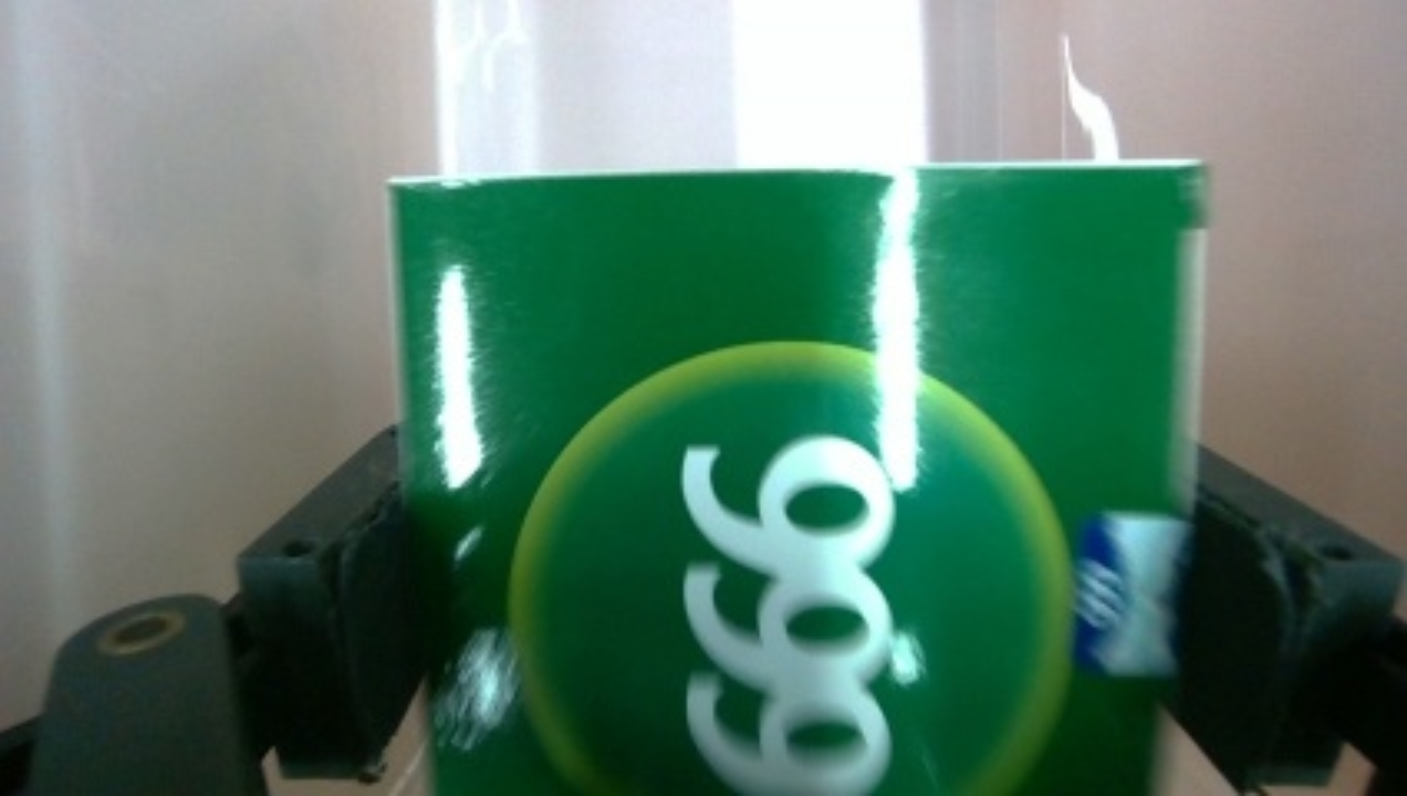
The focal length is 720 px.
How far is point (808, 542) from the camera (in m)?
0.069
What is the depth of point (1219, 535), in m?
0.069
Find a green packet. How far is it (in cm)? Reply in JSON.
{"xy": [798, 396], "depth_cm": 6.8}
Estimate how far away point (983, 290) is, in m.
0.067
